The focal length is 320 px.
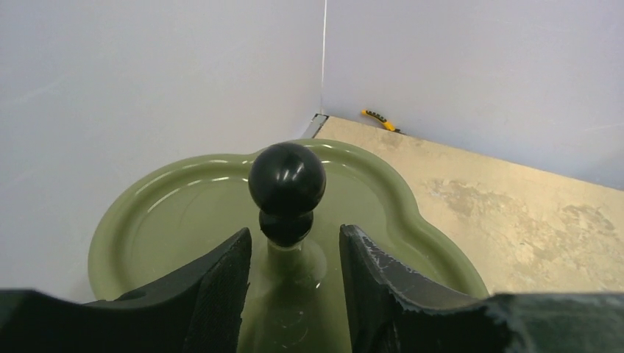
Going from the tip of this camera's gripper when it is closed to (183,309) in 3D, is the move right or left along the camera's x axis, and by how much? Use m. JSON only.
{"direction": "left", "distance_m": 0.021}

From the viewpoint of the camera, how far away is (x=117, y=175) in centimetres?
28.4

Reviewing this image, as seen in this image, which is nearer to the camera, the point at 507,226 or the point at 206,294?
the point at 206,294

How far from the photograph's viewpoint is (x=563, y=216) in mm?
525

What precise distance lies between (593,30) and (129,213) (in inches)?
25.82

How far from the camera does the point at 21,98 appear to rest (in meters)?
0.202

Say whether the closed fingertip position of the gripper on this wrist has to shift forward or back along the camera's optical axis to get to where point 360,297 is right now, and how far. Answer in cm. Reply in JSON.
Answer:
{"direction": "back", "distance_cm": 5.5}

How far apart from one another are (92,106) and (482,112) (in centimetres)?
63.5

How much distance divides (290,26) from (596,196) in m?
0.615

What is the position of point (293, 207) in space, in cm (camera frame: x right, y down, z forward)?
(-0.8, 1.0, 11.3)

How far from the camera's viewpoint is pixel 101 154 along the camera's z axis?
26.4cm

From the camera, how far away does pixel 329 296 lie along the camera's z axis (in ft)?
0.509

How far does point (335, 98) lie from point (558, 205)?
484 millimetres

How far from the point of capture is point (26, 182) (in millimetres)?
218

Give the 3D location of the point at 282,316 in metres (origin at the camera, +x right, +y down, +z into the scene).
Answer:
(-0.016, 0.064, 0.146)

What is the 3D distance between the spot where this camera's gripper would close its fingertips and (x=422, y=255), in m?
0.075

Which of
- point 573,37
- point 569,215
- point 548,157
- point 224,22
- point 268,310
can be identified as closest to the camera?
point 268,310

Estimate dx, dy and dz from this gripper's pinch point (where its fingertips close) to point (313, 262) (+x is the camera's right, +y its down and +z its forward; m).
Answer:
(0.006, 0.019, 0.017)

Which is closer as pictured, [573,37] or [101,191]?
[101,191]

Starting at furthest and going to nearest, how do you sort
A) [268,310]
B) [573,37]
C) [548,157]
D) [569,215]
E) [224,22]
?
[548,157]
[569,215]
[573,37]
[224,22]
[268,310]

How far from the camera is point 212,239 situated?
0.173 meters

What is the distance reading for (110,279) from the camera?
14.3 cm

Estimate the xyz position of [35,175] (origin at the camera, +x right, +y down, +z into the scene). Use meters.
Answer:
(-0.200, -0.003, 0.222)

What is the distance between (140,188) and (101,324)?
0.153m

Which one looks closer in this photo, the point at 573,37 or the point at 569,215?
the point at 573,37

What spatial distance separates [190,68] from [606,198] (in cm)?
70.9

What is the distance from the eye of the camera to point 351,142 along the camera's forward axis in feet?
2.133
